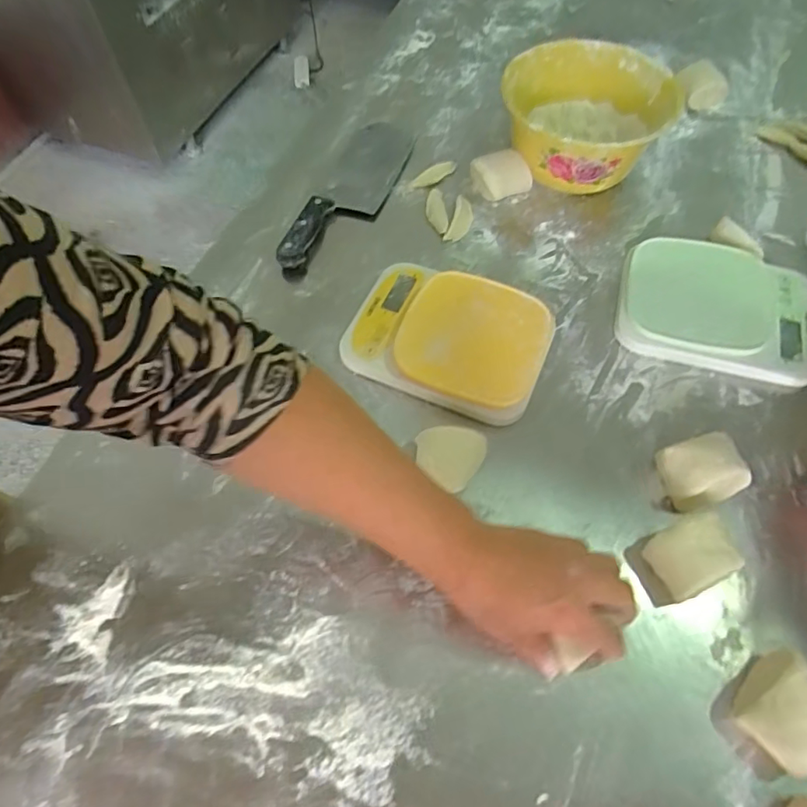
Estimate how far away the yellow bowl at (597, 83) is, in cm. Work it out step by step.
Edge pixels: (503, 102), (684, 102)
Real span across the line of sight ≈ 22.3 cm
Span in the image = 684 − 503 = 181 px
Focal length ≈ 550 px
Distance = focal length × real span / span in the image = 550 × 22.3 / 181 = 67.8 cm
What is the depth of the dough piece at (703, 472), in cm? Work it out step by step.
Edge pixels: (664, 498), (750, 470)
Real span across the line of sight ≈ 8.0 cm
Span in the image = √((750 − 664)² + (498 − 470)²) = 90 px
Distance = focal length × real span / span in the image = 550 × 8.0 / 90 = 48.9 cm
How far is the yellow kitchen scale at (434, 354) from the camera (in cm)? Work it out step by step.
Edge pixels: (362, 303), (541, 371)
Real span across the line of sight ≈ 19.6 cm
Span in the image = √((541 − 362)² + (371 − 303)²) = 191 px
Distance = focal length × real span / span in the image = 550 × 19.6 / 191 = 56.4 cm
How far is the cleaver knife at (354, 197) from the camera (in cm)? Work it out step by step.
Edge pixels: (397, 126), (292, 280)
Real span across the line of sight ≈ 23.0 cm
Span in the image = √((397 − 292)² + (280 − 126)²) = 186 px
Distance = focal length × real span / span in the image = 550 × 23.0 / 186 = 68.0 cm
